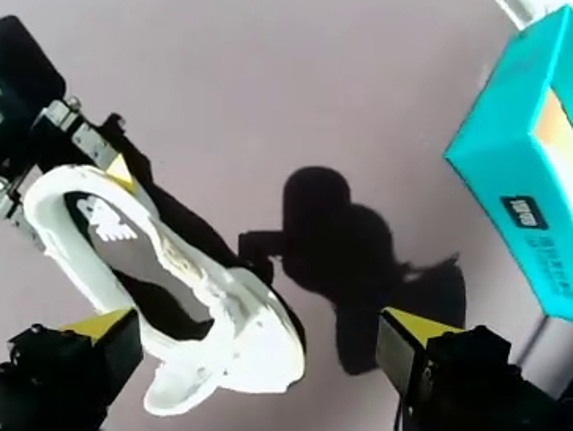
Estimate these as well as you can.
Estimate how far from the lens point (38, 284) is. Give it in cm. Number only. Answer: 28.4
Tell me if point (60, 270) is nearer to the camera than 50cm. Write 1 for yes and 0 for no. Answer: 1
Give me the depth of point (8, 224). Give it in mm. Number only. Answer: 275
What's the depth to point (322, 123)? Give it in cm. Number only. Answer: 34.1
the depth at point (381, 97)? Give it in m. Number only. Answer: 0.354
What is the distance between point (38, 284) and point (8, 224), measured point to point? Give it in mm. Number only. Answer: 77
